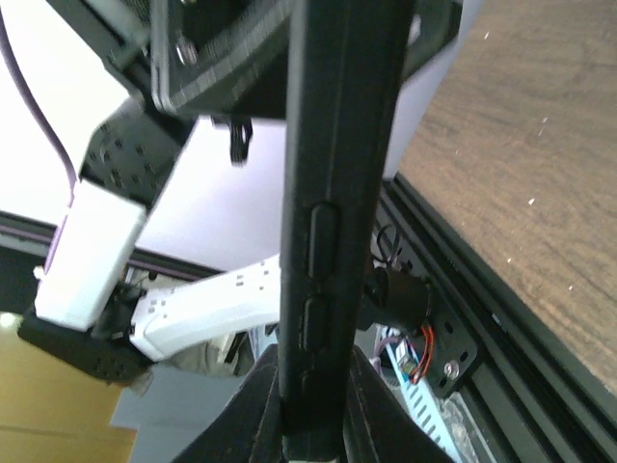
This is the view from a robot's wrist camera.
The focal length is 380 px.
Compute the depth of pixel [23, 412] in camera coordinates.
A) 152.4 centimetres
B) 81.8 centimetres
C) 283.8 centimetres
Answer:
C) 283.8 centimetres
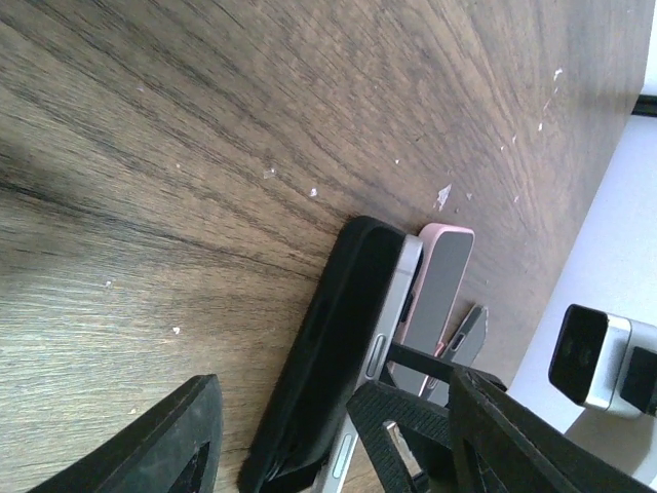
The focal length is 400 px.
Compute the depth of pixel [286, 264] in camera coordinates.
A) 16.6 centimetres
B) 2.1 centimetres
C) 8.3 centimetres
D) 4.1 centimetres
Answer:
A) 16.6 centimetres
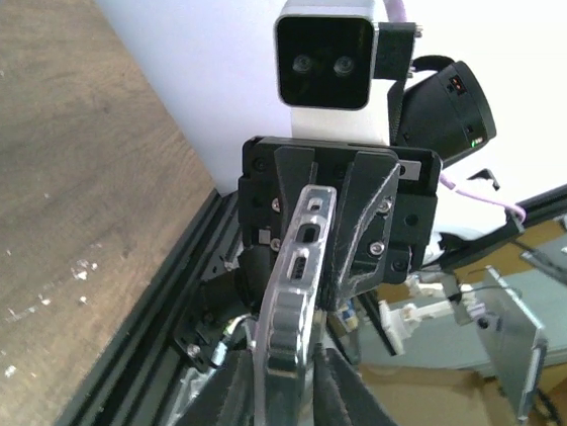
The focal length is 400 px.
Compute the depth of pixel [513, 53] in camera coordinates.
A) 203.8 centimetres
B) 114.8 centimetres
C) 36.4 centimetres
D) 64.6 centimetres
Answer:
D) 64.6 centimetres
